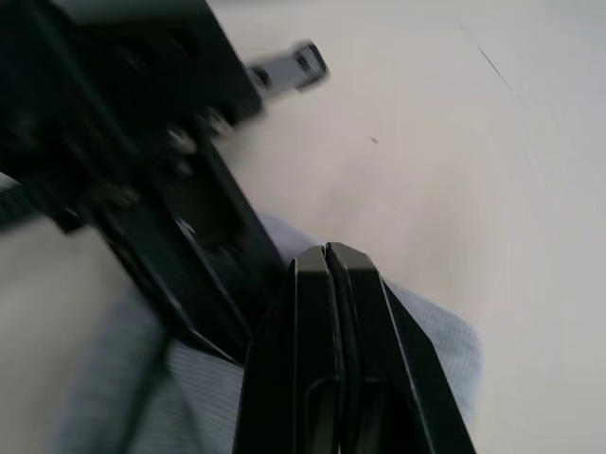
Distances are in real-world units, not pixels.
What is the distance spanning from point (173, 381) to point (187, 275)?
1.00 inches

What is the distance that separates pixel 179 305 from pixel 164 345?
1.3 cm

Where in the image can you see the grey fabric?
(431, 326)

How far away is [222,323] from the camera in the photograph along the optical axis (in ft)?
0.29

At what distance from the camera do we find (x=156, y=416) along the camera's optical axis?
83 mm

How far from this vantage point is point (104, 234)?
0.294 ft

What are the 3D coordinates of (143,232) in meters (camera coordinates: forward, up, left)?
(0.088, -0.002, 0.038)

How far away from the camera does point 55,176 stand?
0.09 m

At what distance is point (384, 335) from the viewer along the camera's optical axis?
0.06 m

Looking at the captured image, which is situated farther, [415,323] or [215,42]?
[215,42]

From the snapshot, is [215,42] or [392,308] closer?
[392,308]

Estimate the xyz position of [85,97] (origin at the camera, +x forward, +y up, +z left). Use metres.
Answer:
(0.071, 0.024, 0.042)

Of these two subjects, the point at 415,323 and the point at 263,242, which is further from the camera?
the point at 263,242

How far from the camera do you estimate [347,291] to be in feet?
0.23

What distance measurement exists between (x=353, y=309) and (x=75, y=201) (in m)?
0.07

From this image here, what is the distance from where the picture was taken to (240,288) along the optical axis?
0.09 metres

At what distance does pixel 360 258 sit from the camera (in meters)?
0.09

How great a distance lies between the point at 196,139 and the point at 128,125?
1.8cm
